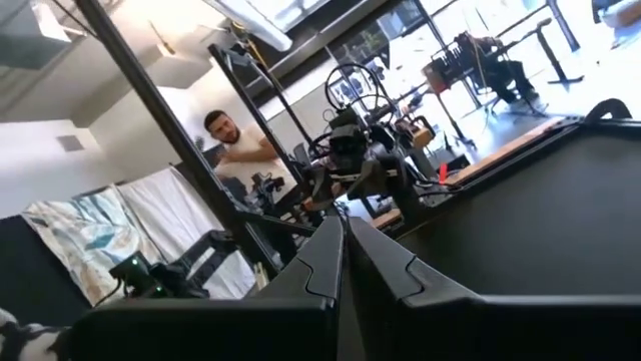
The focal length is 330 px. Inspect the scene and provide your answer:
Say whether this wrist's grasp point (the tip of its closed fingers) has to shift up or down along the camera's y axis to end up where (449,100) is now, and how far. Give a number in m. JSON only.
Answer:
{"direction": "up", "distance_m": 0.900}

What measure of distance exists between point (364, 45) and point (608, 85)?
2.484 meters

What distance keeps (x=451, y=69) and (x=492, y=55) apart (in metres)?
0.455

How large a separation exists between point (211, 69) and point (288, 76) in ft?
3.214

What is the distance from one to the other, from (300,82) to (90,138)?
2677mm

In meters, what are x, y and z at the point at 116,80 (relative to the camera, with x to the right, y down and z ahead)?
(-2.326, -1.129, 3.706)

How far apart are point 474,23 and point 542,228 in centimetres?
394.5

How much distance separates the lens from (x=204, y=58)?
4208 millimetres

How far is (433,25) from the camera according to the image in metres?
3.711

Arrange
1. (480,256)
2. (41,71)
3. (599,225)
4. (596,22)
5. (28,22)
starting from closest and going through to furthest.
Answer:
(599,225)
(480,256)
(28,22)
(41,71)
(596,22)

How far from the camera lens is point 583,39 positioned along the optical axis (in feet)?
11.320

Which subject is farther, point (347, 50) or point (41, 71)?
point (347, 50)

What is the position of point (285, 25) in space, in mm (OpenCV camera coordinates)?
(-427, -1983, 4191)

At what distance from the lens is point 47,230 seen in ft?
8.789

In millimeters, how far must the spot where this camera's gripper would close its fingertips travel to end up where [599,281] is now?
351

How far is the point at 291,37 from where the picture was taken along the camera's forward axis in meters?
4.247

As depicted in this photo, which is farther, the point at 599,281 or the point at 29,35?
the point at 29,35

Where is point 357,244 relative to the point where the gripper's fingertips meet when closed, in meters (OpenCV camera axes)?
(0.000, -0.001, -0.022)

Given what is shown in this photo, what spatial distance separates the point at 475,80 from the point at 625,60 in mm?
1271

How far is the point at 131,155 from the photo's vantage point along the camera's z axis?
3.907 m

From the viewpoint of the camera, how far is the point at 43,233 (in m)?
2.643

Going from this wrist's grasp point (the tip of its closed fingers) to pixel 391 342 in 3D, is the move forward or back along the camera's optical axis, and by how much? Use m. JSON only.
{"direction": "back", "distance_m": 0.045}

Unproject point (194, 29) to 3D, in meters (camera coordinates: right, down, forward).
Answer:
(-1.437, -1.728, 3.739)

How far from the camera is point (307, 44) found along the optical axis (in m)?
4.219

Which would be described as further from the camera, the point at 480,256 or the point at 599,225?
the point at 480,256

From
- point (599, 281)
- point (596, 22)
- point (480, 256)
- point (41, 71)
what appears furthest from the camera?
point (596, 22)

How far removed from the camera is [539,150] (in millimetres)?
637
